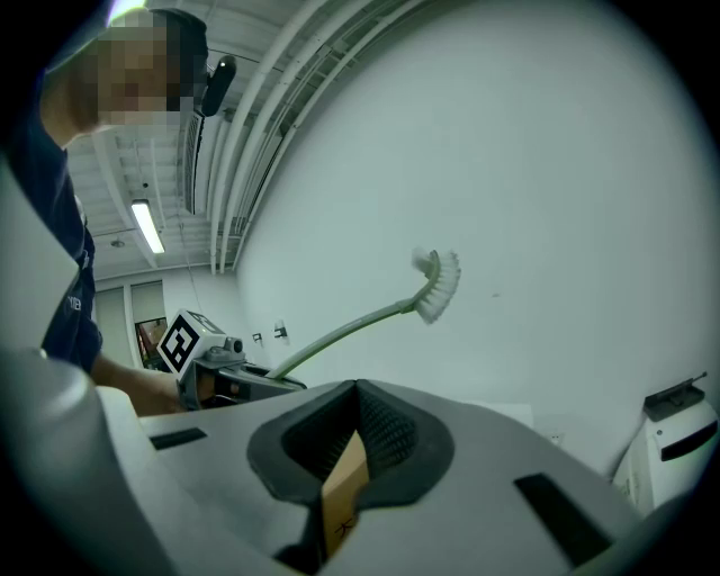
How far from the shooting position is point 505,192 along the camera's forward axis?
369 millimetres

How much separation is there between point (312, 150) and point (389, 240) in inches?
35.34

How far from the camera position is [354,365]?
909 millimetres

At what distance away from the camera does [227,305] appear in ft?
8.849

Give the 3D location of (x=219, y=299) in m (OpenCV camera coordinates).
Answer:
(-2.594, 0.138, 2.622)

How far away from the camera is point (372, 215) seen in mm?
701

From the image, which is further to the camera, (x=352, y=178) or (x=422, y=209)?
(x=352, y=178)

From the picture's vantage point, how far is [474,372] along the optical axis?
0.496 metres

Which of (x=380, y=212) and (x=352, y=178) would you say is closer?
(x=380, y=212)

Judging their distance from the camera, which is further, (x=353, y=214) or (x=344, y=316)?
(x=344, y=316)

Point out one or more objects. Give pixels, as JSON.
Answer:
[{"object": "tan strip", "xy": [338, 484]}]

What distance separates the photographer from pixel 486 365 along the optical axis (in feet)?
1.534

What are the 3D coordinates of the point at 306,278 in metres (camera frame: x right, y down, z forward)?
(-0.362, -0.094, 1.120)

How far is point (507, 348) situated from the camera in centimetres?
41.9

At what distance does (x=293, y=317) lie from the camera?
135.2 centimetres

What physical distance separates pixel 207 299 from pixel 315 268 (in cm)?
287.7

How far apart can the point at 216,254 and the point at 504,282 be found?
3355mm

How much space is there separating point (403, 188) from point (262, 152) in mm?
1339
